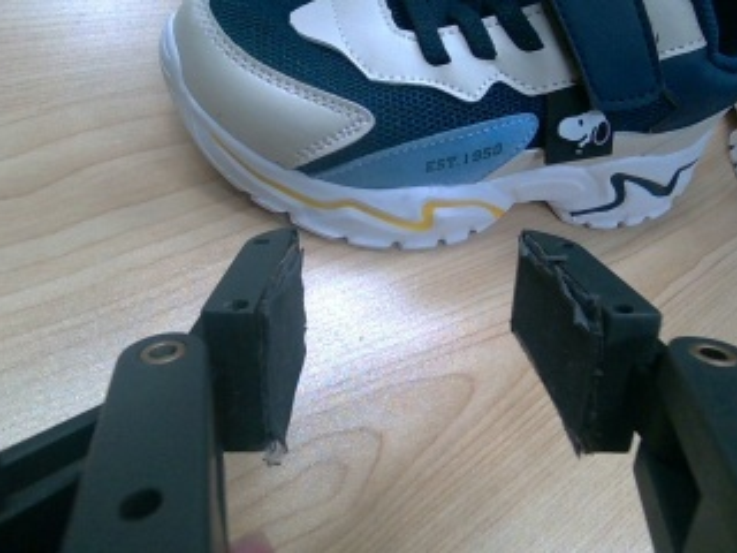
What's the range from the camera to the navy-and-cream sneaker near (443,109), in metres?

approximately 0.142 metres

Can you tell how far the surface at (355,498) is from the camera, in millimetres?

approximately 131 millimetres

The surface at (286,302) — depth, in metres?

approximately 0.087 metres

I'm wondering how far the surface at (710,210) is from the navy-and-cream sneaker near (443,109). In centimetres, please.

approximately 18.8 centimetres

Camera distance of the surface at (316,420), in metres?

approximately 0.139 metres

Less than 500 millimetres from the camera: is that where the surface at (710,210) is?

yes

